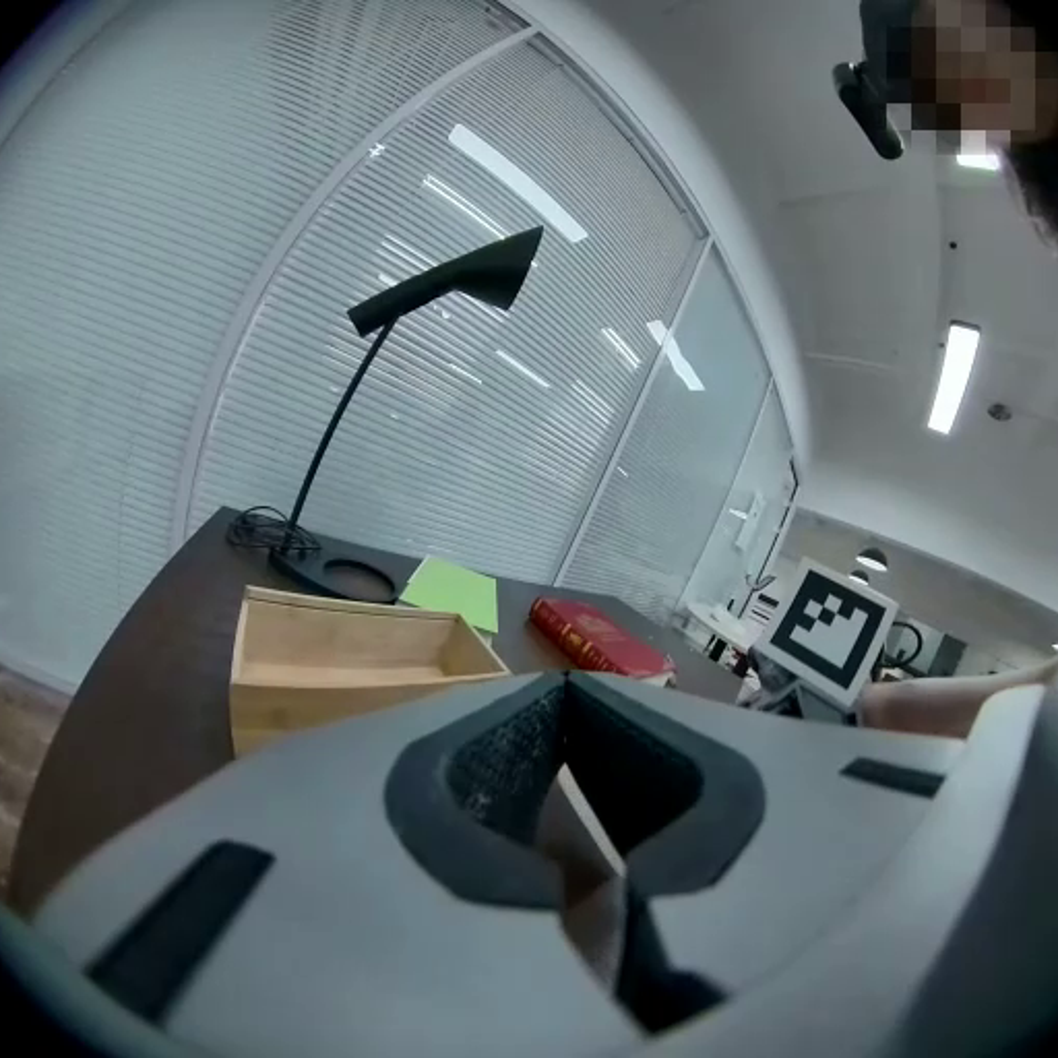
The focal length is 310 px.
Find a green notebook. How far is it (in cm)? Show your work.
Pixel: (443, 585)
Edges: (412, 577), (496, 606)
Size in pixels = √((496 - 412)² + (606 - 577)²) = 89 px
Physical size ≈ 15.7 cm
Depth = focal length · physical size / size in pixels = 310 · 15.7 / 89 = 54.7 cm
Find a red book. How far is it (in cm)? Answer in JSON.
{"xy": [579, 629], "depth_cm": 56.3}
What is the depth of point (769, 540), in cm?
303.6
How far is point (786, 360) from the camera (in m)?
1.917
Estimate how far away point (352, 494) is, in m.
0.636
